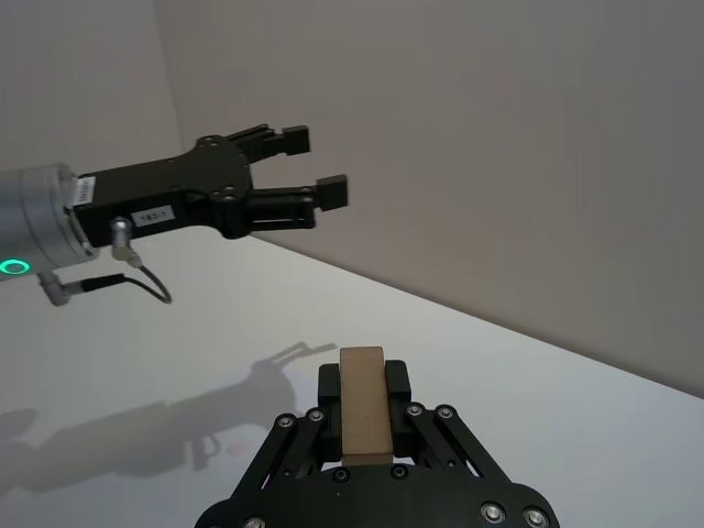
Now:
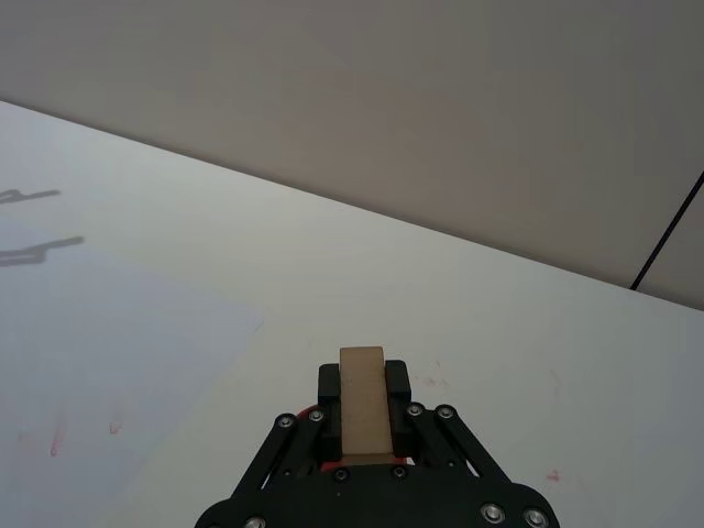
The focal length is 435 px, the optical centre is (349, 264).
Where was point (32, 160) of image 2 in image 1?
[306, 307]
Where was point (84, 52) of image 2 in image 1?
[348, 212]
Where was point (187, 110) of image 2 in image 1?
[437, 263]
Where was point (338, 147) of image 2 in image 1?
[605, 311]
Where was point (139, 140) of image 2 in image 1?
[385, 282]
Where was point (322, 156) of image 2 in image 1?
[585, 317]
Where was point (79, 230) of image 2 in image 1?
hidden
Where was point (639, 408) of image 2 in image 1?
out of view
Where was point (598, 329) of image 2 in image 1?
out of view
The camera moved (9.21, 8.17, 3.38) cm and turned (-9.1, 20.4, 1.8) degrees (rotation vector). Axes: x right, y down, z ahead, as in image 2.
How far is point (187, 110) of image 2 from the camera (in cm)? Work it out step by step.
Match in image 1: (437, 263)
Lens distortion: small
Without the rotation = (437, 263) rotated by (9.1, -20.4, -1.8) degrees = (279, 193)
Shift in x = 279 − 187 = 92 px
Pixels from centre = 279 − 349 = -70 px
Depth = (focal length × move right − pixels from centre × move ahead) / shift = (435 × 9.21 − (-70) × 3.38) / 92 = (4006.35 − (-236.6)) / 92 = 4242.95 / 92 = 46.1 cm
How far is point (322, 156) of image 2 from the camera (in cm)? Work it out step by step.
Match in image 1: (585, 317)
Lens distortion: small
Without the rotation = (585, 317) rotated by (9.1, -20.4, -1.8) degrees = (410, 241)
Shift in x = 410 − 322 = 88 px
Pixels from centre = 410 − 349 = 61 px
Depth = (focal length × move right − pixels from centre × move ahead) / shift = (435 × 9.21 − 61 × 3.38) / 88 = (4006.35 − 206.18) / 88 = 3800.17 / 88 = 43.2 cm
